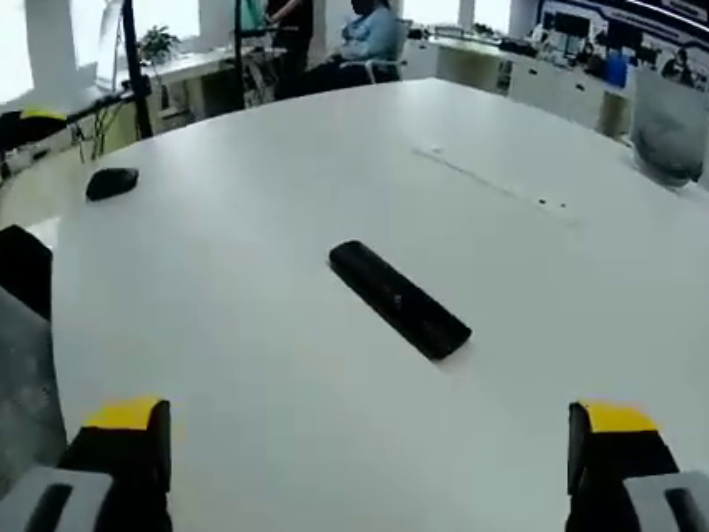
**Taking 6 m as the threshold, is the surface at (157,9) beyond it from the camera? (Y/N)**
N

**What's the 3D distance the surface at (333,80) to the surface at (310,369)?**
About 2.147 m

**Roughly how far is the surface at (388,529) from the surface at (415,291) in the actual scene?**
About 0.194 m

**Determine whether the surface at (333,80) is positioned farther from the camera than the surface at (453,85). (Y/N)**
Y

**Checking: how far is the surface at (415,291) from my camera right now?**
About 0.299 m

**What distance separates the surface at (453,85) from the surface at (240,341)?**
About 1.119 m

**Relative to the camera, is the surface at (388,529) farther off than the surface at (310,369)? (Y/N)**
N

**What's the distance from my viewpoint to the surface at (240,341)?**
About 0.274 m

